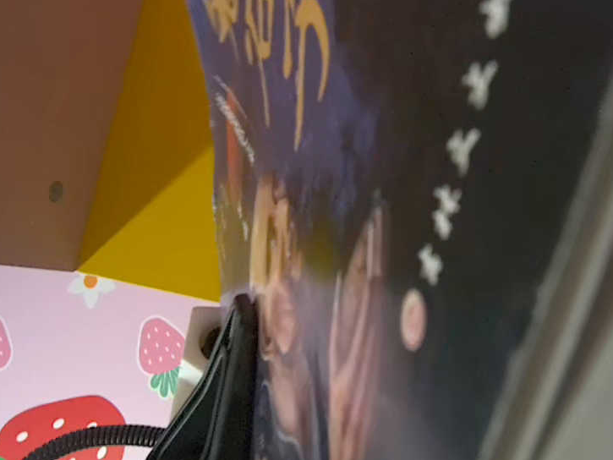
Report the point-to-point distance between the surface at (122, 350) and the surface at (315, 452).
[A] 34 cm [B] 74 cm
[B] 74 cm
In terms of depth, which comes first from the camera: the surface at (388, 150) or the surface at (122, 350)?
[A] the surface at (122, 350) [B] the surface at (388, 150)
[B] the surface at (388, 150)
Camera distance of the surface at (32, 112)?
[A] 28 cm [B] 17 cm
[A] 28 cm
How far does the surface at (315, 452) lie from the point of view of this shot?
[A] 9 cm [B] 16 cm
[A] 9 cm
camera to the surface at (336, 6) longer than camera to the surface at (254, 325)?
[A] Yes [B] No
[B] No
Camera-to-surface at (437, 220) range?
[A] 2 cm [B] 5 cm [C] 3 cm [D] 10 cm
[B] 5 cm
